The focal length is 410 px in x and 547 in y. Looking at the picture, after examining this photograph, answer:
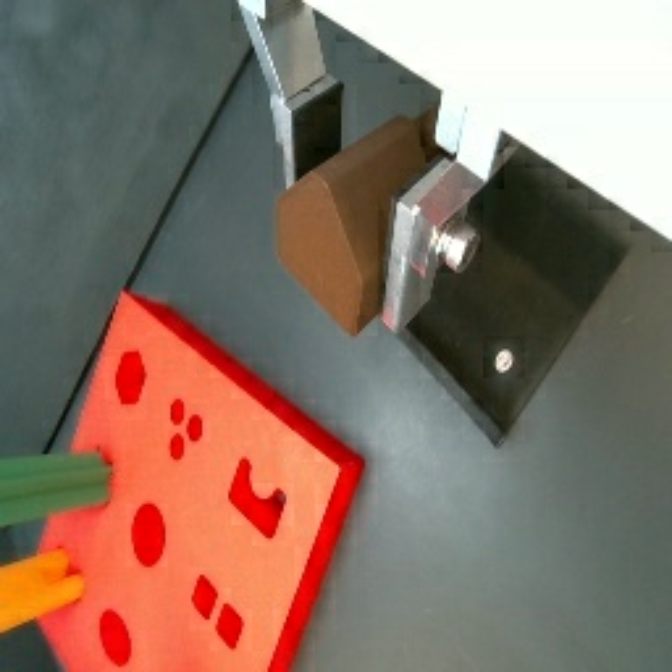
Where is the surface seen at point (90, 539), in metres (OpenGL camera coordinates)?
(-0.199, -0.126, -0.341)

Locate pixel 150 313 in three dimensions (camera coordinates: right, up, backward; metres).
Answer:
(-0.147, 0.016, -0.341)

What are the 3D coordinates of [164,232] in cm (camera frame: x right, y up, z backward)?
(-16.4, 8.0, -40.9)

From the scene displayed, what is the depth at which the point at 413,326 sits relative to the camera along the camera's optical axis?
291mm

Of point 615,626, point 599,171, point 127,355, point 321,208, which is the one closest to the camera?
point 599,171

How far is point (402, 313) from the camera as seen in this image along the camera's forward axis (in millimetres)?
129

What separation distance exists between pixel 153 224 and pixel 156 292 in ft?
0.17

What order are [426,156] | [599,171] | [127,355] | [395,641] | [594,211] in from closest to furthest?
[599,171] → [426,156] → [594,211] → [395,641] → [127,355]

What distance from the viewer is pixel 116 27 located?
34.7cm

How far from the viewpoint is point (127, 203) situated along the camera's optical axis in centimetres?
39.2

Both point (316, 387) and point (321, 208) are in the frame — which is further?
point (316, 387)

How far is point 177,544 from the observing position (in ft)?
1.00

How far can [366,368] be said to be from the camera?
310mm

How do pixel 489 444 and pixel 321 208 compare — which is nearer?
pixel 321 208

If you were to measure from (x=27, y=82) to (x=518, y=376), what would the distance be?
1.395 feet

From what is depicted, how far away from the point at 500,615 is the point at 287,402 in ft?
0.60

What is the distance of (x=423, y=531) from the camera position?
0.28 meters

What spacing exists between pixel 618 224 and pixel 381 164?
20.2 cm

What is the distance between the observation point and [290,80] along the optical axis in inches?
5.27

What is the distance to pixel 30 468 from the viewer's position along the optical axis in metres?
0.29

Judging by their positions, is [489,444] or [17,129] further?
[17,129]

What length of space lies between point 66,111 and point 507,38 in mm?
406

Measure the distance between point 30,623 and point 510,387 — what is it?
488 mm
